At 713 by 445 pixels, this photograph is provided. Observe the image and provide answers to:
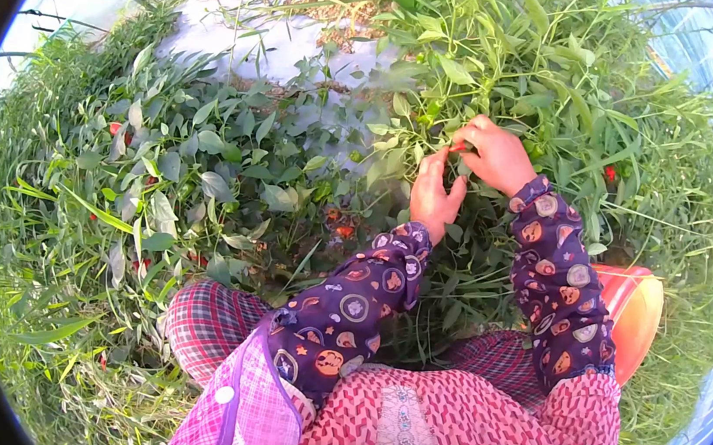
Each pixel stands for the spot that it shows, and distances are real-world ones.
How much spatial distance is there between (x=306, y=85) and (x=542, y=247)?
61.4 centimetres

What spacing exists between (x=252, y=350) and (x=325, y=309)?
12.8 cm

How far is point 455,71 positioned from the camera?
0.856 feet

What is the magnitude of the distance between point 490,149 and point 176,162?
0.405m

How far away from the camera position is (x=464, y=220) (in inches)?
20.77

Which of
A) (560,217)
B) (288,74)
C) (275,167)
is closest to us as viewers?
(560,217)

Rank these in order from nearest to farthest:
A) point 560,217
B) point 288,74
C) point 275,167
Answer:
point 560,217
point 275,167
point 288,74

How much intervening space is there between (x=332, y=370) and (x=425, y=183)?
0.931 feet

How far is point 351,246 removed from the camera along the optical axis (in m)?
0.632

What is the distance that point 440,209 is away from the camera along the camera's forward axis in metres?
0.379

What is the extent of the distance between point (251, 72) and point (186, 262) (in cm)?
54.5

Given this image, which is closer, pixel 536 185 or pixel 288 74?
pixel 536 185

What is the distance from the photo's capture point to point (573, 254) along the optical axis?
262 millimetres

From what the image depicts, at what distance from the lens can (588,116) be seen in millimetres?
148

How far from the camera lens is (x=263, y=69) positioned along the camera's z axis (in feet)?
2.067

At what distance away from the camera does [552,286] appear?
10.77 inches

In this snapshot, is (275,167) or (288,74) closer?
(275,167)

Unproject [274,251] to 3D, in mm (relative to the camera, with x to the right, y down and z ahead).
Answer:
(-164, 57, 515)

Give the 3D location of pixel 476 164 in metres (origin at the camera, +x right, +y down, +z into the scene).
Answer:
(0.171, -0.083, 0.350)

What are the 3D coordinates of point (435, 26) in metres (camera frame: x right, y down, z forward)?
(0.101, -0.260, 0.273)

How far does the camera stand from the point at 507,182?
31.2 cm

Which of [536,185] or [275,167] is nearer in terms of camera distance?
[536,185]

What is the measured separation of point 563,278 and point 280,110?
682mm
